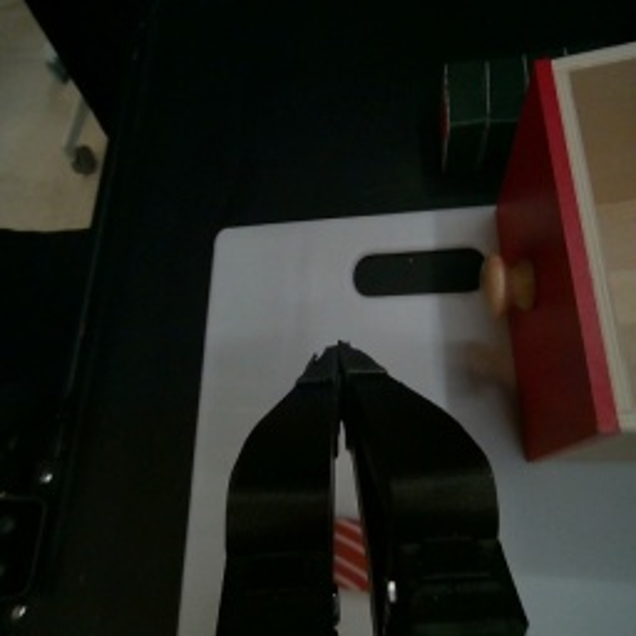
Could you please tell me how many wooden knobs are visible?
There is one wooden knob visible.
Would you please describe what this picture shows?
A black gripper points over a white board with a slot in it on a dark surface, beside a red-fronted wooden drawer with a round knob and a dark green object with pale lines.
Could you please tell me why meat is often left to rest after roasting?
Resting helps the meat keep its juices when it is sliced.
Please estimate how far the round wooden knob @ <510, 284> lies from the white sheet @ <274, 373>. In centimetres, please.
About 14.6 centimetres.
